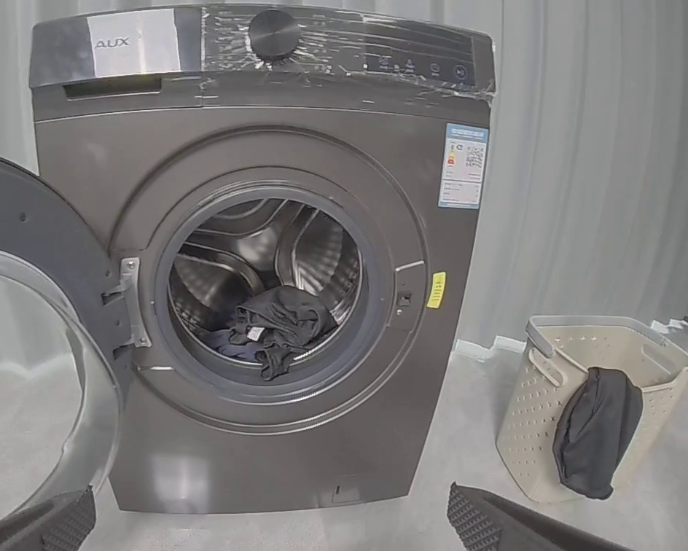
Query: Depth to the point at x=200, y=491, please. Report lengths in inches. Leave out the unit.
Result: 23.3
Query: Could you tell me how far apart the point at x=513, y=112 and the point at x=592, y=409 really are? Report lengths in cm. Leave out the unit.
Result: 92.6
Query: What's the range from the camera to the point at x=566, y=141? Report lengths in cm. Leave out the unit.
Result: 123.3
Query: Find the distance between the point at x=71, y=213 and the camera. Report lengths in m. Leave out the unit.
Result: 0.325
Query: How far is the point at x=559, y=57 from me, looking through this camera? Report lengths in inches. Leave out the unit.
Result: 43.8
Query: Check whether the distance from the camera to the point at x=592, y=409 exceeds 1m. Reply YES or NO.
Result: NO
